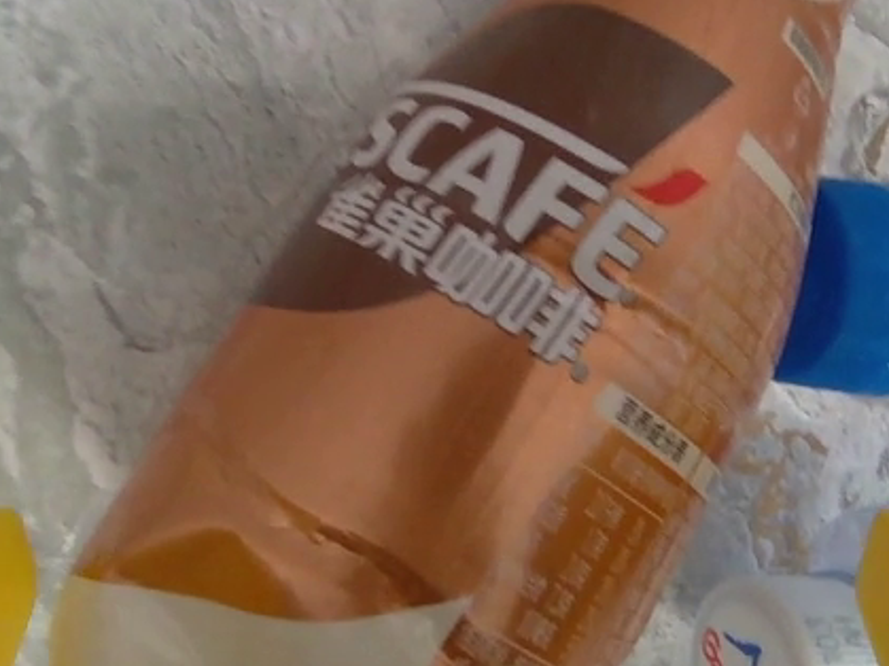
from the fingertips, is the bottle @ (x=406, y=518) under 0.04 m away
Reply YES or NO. YES
